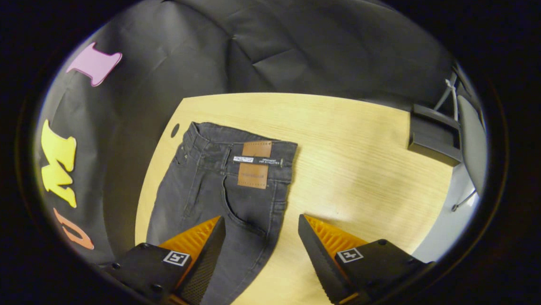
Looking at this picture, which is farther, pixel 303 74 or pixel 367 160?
pixel 303 74

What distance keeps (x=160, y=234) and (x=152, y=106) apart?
517 mm

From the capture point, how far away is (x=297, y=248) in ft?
0.465

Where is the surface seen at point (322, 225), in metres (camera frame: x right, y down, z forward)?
(0.048, 0.073, 0.117)

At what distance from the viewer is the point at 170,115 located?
1.712 ft

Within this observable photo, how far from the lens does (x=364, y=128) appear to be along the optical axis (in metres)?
0.159

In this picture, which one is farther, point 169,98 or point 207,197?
point 169,98

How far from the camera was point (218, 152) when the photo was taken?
0.232 meters

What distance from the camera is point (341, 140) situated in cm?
17.0

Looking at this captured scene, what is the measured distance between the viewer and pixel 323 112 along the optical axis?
19.5 centimetres

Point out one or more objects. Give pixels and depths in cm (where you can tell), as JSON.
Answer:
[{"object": "waist", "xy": [240, 145], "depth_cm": 21.1}, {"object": "dark box", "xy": [431, 134]}]

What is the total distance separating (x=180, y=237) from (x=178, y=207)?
0.741ft

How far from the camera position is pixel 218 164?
8.71 inches

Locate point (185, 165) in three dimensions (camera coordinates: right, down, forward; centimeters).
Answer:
(-18.4, 3.0, 29.1)

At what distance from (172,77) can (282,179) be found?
0.624 meters

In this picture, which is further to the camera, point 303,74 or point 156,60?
point 303,74

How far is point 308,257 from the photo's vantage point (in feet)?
0.426

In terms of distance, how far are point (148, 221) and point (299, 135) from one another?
590 mm
